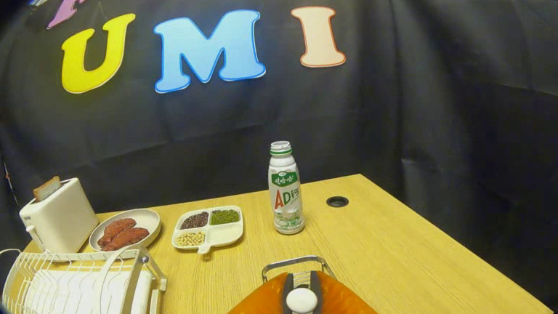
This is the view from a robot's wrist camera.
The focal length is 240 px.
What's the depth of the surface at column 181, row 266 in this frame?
approximately 374 mm
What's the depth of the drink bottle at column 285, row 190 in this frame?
approximately 419 mm
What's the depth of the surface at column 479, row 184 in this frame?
approximately 570 mm
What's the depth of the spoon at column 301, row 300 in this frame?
approximately 93 mm
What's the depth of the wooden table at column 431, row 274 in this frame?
approximately 262 mm
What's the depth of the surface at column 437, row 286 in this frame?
approximately 234 mm
